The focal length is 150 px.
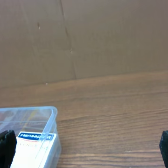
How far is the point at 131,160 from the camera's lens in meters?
0.28

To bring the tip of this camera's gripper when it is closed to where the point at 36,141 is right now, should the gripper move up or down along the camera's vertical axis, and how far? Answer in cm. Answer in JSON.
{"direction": "down", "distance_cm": 7.7}

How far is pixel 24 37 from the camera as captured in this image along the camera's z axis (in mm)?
584

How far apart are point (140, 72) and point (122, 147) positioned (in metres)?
0.38

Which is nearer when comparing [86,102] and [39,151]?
[39,151]

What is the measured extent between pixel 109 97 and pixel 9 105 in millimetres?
356

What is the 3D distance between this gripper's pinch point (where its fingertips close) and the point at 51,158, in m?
0.20

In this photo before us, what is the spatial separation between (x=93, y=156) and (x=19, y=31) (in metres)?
0.51

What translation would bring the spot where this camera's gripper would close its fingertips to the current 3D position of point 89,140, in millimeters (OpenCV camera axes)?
(10, 91, 242)

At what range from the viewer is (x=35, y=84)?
0.67m

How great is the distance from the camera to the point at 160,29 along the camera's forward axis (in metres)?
0.53

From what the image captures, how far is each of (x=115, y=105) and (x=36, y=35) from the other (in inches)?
15.37

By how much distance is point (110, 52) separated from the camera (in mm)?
585

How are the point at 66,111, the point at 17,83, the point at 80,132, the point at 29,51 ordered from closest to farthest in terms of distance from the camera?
the point at 80,132 < the point at 66,111 < the point at 29,51 < the point at 17,83

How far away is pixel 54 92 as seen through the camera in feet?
1.88

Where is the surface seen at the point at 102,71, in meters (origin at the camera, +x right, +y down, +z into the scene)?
(0.076, -0.051, 0.623)

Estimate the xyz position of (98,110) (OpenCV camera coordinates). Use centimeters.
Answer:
(4.2, 7.5, 43.0)

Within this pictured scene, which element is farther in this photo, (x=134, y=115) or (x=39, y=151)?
(x=134, y=115)

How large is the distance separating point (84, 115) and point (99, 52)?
277 millimetres

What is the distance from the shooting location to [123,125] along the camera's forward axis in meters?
0.36

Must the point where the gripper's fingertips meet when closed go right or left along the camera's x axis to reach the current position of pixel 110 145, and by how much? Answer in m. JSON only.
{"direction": "right", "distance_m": 0.054}

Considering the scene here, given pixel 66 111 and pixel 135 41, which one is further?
pixel 135 41

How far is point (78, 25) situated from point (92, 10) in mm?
72

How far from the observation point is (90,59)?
0.60 m

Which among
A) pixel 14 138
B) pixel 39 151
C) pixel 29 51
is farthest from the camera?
pixel 29 51

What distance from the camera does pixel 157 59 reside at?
1.913 feet

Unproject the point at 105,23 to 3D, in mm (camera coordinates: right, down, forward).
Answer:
(76, -217, 540)
